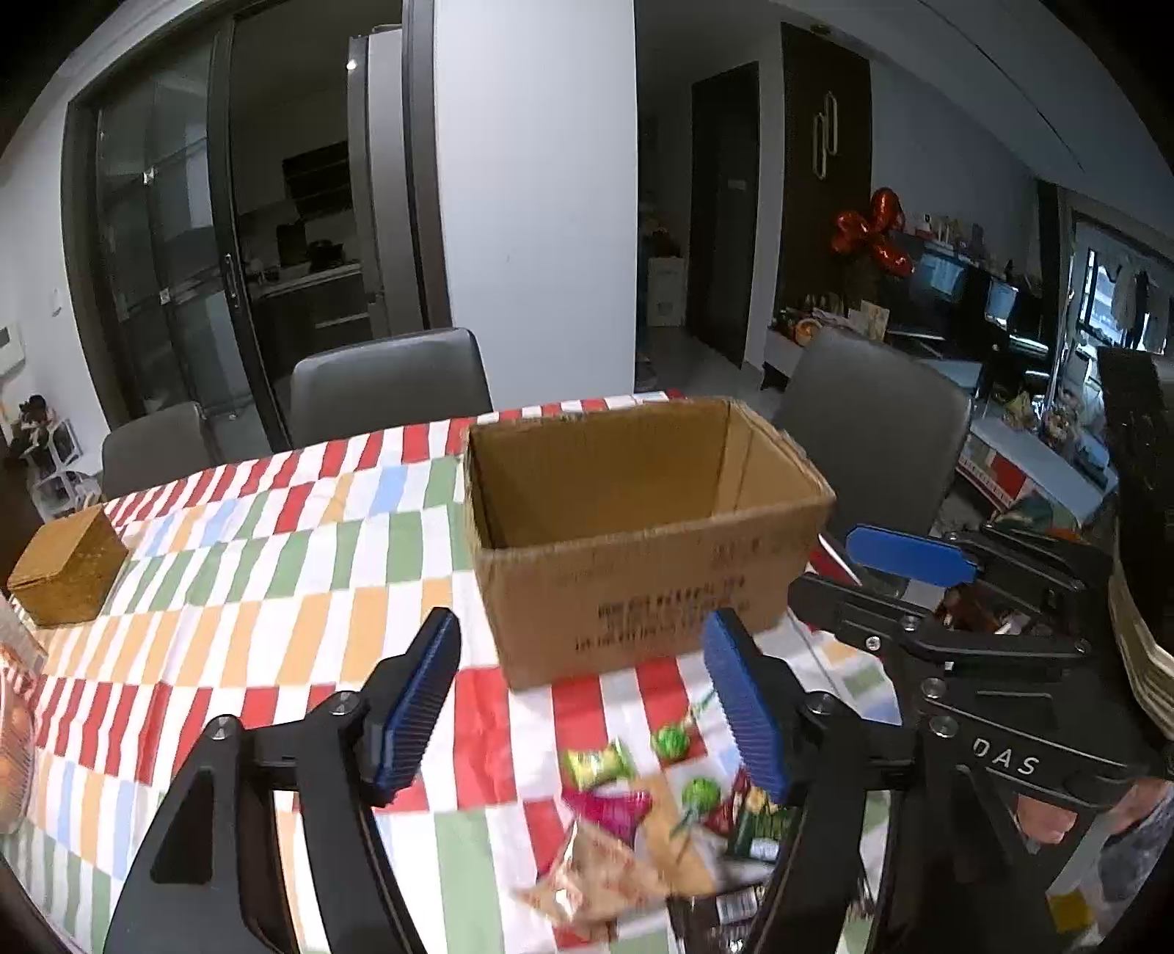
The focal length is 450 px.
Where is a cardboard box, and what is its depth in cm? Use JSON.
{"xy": [585, 588], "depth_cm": 25.6}
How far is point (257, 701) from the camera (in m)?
0.292
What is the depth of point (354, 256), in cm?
280.7
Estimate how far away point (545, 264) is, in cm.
125.2
